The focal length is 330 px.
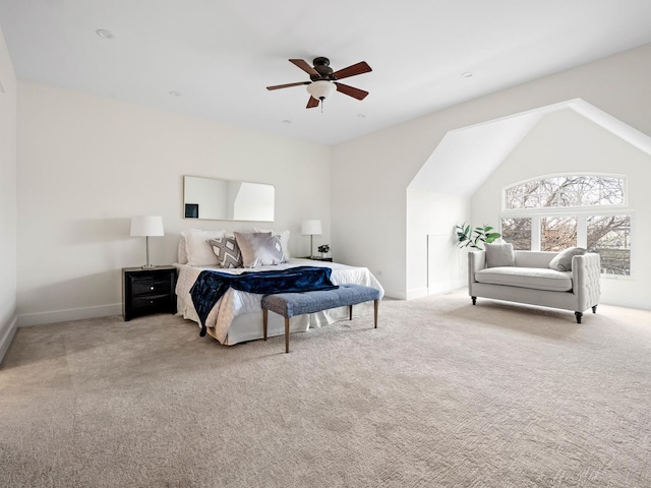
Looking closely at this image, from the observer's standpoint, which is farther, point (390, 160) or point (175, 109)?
point (390, 160)

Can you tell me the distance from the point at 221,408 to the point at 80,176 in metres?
3.55

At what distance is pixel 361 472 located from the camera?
144 centimetres

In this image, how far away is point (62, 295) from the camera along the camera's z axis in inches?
152

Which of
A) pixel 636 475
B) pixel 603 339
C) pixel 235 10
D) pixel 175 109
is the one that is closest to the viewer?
pixel 636 475

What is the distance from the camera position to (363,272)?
163 inches

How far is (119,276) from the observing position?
4.22 metres

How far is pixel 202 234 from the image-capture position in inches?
175

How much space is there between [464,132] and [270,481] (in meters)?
4.70

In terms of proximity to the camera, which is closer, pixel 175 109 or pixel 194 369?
pixel 194 369

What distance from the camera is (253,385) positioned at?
2.26 metres

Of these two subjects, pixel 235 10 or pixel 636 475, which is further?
pixel 235 10

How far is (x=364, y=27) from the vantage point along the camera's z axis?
8.94 feet

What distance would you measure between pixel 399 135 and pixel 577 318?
342 cm

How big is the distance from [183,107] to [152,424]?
395 centimetres

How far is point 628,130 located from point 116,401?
5023 millimetres

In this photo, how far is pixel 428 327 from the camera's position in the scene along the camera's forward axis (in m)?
3.65

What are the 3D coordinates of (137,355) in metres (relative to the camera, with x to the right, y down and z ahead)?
(-1.61, 0.95, 2.81)

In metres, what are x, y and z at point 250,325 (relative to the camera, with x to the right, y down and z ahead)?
(-0.72, 0.79, 3.18)

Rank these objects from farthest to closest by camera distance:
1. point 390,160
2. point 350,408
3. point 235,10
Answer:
point 390,160, point 235,10, point 350,408

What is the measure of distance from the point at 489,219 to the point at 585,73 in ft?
10.5

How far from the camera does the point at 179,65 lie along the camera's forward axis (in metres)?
3.32

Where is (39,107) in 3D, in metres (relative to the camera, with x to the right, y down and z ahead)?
(-3.25, -1.55, 3.72)
